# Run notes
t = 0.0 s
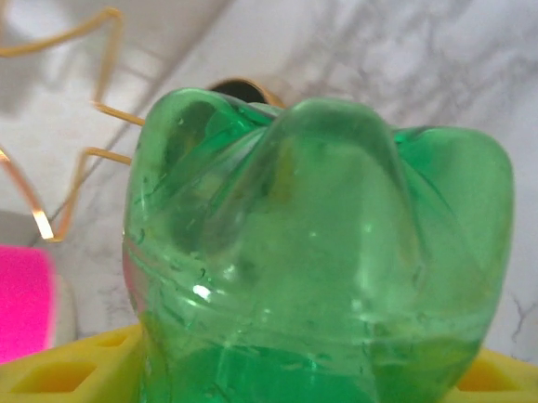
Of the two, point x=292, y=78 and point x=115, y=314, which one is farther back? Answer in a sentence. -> Comparing point x=292, y=78 with point x=115, y=314, the object at greater depth is point x=115, y=314.
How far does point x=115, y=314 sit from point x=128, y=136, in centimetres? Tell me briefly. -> The distance from point x=128, y=136 to point x=115, y=314 is 22 centimetres.
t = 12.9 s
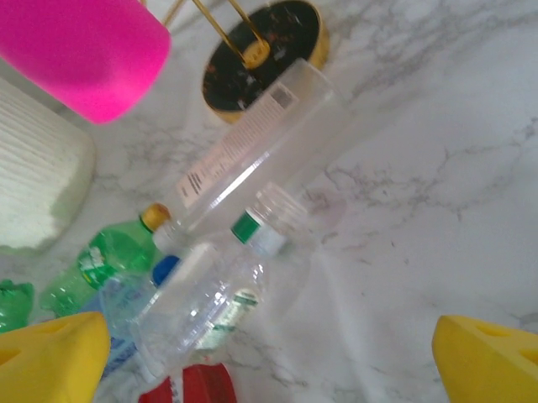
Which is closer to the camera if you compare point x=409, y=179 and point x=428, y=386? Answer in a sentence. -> Of point x=409, y=179 and point x=428, y=386, the one in front from the camera's view is point x=428, y=386.
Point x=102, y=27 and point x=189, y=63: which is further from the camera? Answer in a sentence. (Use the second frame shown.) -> Of point x=102, y=27 and point x=189, y=63, the camera is farther from point x=189, y=63.
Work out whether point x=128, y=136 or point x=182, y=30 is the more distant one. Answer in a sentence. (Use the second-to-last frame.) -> Measured from the camera, the farther of point x=128, y=136 and point x=182, y=30 is point x=128, y=136.
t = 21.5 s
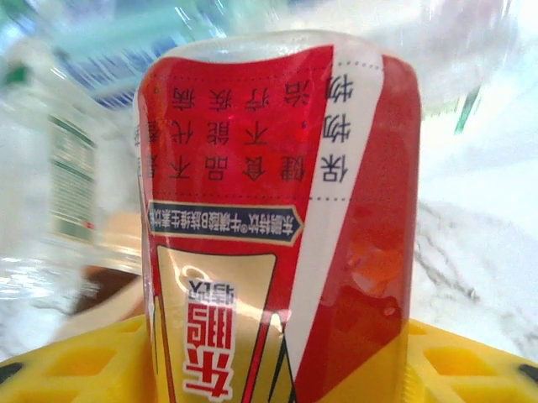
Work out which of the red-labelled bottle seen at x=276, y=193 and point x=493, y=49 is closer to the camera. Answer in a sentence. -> Of the red-labelled bottle seen at x=276, y=193 and point x=493, y=49, the one in front from the camera's view is the red-labelled bottle seen at x=276, y=193.
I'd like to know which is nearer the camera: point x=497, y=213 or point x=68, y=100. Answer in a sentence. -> From the camera's viewpoint, the closer of point x=497, y=213 and point x=68, y=100 is point x=497, y=213.
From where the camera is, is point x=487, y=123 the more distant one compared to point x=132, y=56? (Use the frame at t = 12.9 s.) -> yep
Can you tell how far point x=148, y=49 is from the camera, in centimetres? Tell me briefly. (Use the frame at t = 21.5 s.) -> The z-distance from the camera to point x=148, y=49 is 15 centimetres.
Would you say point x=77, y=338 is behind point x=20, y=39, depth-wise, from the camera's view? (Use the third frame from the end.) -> yep
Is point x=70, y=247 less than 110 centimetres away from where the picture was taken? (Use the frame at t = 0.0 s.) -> yep
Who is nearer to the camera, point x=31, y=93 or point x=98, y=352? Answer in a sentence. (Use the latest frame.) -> Between point x=31, y=93 and point x=98, y=352, the one that comes first in depth is point x=98, y=352.
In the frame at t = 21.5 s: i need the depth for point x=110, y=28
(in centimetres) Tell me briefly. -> Point x=110, y=28 has a depth from the camera of 15 centimetres.
